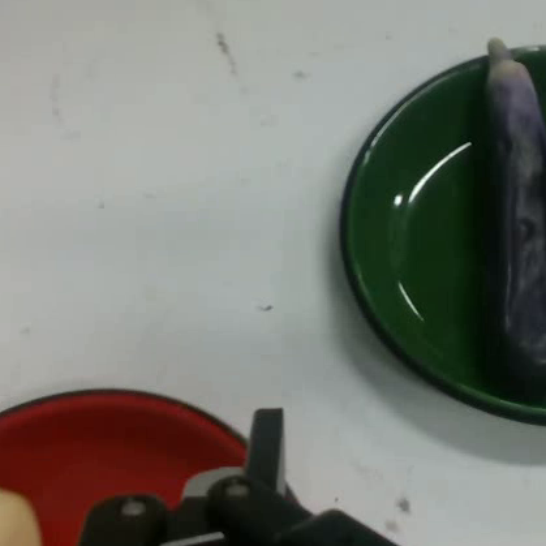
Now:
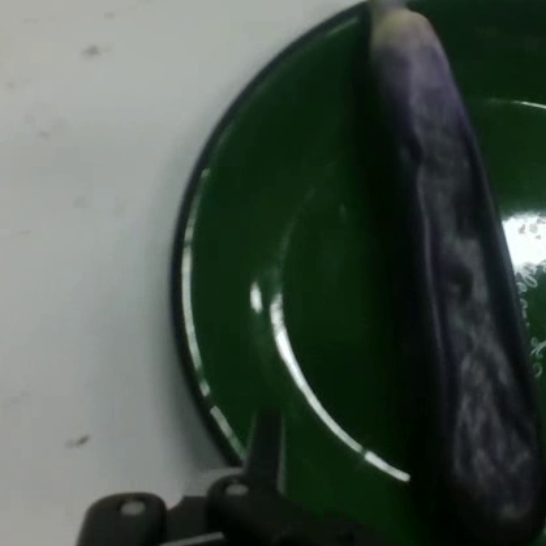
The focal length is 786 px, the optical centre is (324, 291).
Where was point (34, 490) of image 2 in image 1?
[235, 334]
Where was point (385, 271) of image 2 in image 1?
[478, 227]
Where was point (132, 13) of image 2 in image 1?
[327, 52]
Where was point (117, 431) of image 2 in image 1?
[291, 306]
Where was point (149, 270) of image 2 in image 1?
[321, 212]
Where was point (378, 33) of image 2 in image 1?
[492, 73]
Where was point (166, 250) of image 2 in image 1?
[333, 201]
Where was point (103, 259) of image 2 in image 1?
[292, 202]
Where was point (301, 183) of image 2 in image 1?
[429, 166]
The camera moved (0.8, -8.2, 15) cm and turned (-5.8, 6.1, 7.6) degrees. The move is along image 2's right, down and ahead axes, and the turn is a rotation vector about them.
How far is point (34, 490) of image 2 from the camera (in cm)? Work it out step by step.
Same point in image 1: (235, 334)
Lens distortion: small
Corrected for the turn = (235, 334) rotated by (5.8, -6.1, -7.6) degrees = (151, 272)
Parallax in y = 272 − 490 = -218 px
Pixels from centre = 272 − 291 = -19 px
Depth = (focal length × move down − pixels from centre × move ahead) ÷ parallax = (786 × (-8.2) − (-19) × 15) ÷ (-218) = (-6445.2 − (-285)) ÷ (-218) = -6160.2 ÷ (-218) = 28.3 cm
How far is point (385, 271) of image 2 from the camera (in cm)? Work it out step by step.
Same point in image 1: (478, 227)
Lens distortion: small
Corrected for the turn = (478, 227) rotated by (5.8, -6.1, -7.6) degrees = (379, 133)
Parallax in y = 133 − 271 = -138 px
Pixels from centre = 133 − 291 = -158 px
Depth = (focal length × move down − pixels from centre × move ahead) ÷ parallax = (786 × (-8.2) − (-158) × 15) ÷ (-138) = (-6445.2 − (-2370)) ÷ (-138) = -4075.2 ÷ (-138) = 29.5 cm
